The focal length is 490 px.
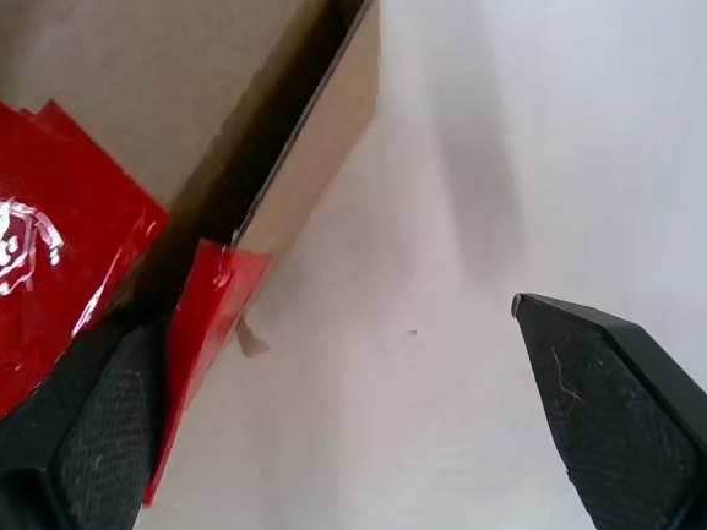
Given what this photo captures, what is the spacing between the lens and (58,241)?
0.075 metres

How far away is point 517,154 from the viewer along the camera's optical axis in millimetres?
132

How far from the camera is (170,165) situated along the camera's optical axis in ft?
0.259

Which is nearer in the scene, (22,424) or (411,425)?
(22,424)

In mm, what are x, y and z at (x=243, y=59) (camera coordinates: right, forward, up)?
(-19, 81, 35)

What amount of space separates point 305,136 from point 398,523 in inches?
4.17

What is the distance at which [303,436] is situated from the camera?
135 millimetres

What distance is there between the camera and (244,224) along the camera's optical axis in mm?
89

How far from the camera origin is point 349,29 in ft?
0.315

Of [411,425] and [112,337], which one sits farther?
[411,425]

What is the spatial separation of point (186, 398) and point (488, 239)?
0.087m

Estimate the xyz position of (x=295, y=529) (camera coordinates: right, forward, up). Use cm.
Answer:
(-1.7, 13.5, -7.6)

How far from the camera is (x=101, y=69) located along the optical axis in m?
0.076

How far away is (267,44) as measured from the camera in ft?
0.271

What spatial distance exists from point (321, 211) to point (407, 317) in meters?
0.039

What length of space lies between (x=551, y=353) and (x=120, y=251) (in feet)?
0.253

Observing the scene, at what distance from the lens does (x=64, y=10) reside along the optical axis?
0.243 ft

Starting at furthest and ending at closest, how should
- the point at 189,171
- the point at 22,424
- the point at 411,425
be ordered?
the point at 411,425, the point at 189,171, the point at 22,424

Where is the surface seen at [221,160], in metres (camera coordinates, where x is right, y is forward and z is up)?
(-0.024, 0.086, 0.019)

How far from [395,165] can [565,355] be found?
0.072 meters

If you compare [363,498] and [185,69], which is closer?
[185,69]

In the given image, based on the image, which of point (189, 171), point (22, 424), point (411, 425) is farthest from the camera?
point (411, 425)

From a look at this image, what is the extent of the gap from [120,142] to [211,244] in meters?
0.022
